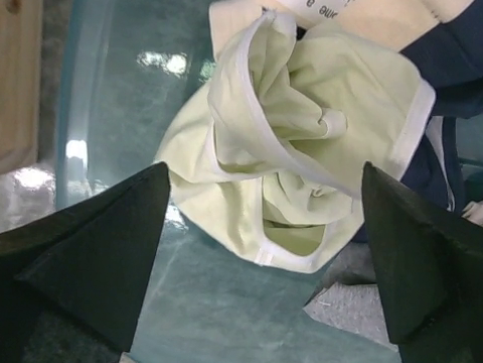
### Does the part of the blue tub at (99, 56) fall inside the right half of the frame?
no

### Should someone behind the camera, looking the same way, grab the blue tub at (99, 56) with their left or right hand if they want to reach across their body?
right

